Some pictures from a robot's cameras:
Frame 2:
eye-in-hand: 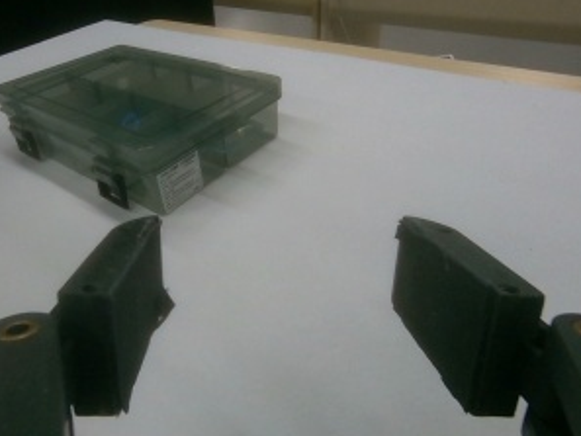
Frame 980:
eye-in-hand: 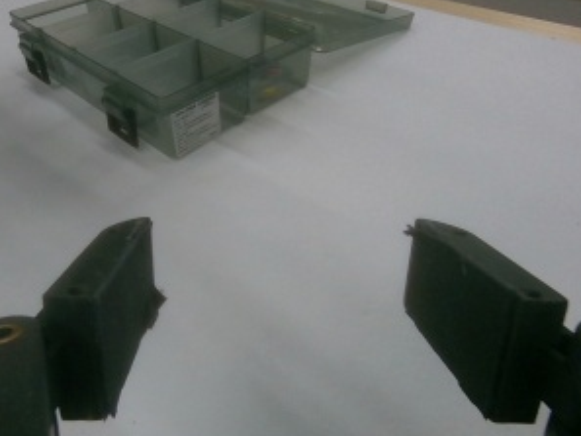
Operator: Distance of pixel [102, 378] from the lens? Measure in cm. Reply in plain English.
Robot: Close to 6.6 centimeters.
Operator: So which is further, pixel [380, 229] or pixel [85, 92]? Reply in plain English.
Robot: Pixel [85, 92] is further.
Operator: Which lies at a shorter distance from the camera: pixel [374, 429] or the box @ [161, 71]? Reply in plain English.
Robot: Pixel [374, 429] is nearer.
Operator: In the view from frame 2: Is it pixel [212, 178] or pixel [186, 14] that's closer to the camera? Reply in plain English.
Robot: Closer: pixel [212, 178]
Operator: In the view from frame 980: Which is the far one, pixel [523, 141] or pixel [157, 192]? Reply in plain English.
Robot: Probably pixel [523, 141].
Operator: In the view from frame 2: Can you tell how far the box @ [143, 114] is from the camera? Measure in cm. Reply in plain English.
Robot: About 30.8 centimeters from the camera.
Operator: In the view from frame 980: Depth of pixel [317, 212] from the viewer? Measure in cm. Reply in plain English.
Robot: It's about 22.8 centimeters away.
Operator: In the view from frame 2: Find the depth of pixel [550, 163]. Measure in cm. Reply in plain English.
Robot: Maybe 31.8 centimeters.
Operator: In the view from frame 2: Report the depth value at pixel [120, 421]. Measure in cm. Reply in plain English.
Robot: The depth is 16.9 centimeters.
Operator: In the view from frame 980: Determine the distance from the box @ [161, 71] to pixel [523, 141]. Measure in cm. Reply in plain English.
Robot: Just about 23.0 centimeters.
